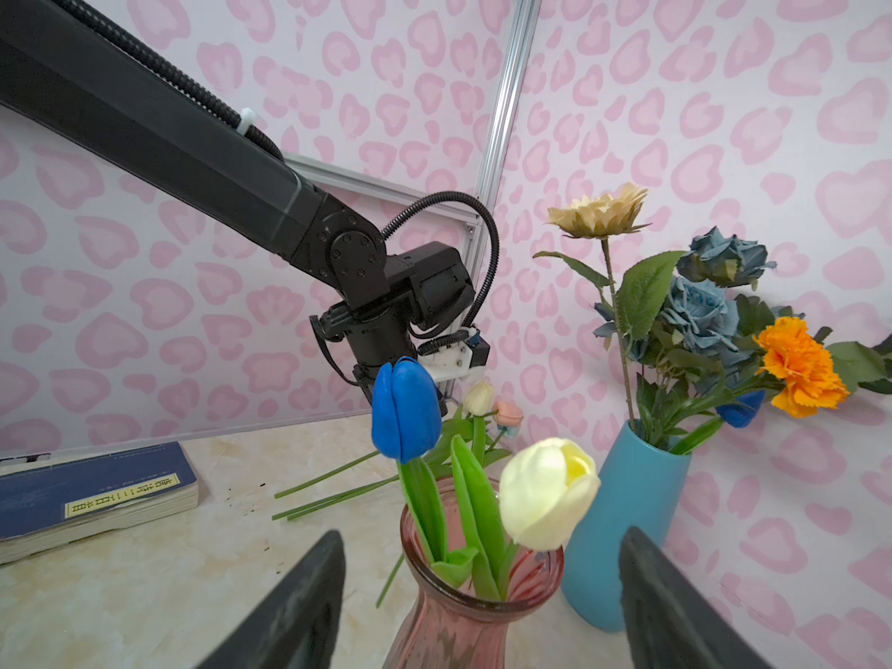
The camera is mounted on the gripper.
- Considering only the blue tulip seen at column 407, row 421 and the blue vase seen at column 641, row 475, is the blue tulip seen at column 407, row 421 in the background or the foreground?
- the foreground
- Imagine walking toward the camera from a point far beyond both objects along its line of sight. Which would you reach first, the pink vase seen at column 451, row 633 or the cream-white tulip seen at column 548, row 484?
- the pink vase
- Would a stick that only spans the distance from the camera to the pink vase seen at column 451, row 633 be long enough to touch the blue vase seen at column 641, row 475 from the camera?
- no
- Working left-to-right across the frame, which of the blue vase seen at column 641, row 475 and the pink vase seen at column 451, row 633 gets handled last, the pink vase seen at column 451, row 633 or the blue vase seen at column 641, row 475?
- the blue vase
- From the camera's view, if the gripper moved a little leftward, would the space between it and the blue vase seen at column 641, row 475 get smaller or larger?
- larger
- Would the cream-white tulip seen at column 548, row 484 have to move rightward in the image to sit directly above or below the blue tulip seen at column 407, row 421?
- no
